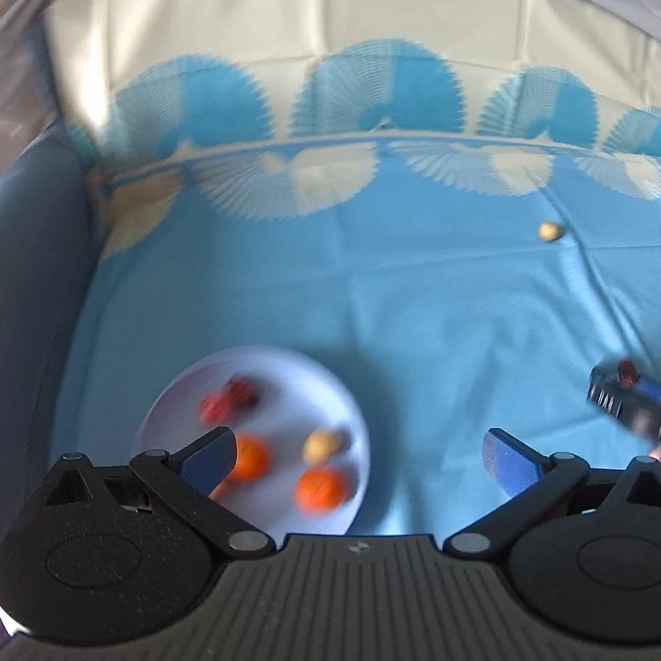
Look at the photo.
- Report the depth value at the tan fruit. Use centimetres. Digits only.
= 27.9
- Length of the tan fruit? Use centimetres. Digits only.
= 3.4
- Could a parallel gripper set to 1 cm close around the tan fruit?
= no
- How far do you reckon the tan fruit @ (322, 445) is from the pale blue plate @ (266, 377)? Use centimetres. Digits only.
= 8.2
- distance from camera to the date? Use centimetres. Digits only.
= 30.4
